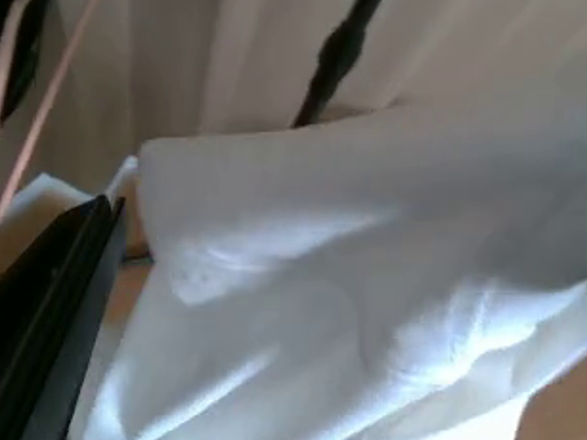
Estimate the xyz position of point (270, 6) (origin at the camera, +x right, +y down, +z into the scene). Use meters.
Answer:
(-0.035, -0.332, 0.985)

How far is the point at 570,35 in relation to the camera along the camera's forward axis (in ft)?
4.083

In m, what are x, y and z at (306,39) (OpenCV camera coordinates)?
(0.023, -0.301, 1.050)

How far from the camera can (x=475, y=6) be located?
1064 millimetres

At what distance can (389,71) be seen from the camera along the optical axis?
121.9 centimetres

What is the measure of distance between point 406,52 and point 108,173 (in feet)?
2.044

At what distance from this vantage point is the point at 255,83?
117.6cm

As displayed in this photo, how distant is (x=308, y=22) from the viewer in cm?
101.5

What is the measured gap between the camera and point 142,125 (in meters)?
1.182

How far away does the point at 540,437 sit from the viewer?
4.366 ft

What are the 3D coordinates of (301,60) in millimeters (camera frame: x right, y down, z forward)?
(15, -281, 1108)

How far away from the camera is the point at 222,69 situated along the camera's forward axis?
3.236ft

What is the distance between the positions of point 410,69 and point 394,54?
3.25 inches

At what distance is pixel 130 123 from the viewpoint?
3.902 feet
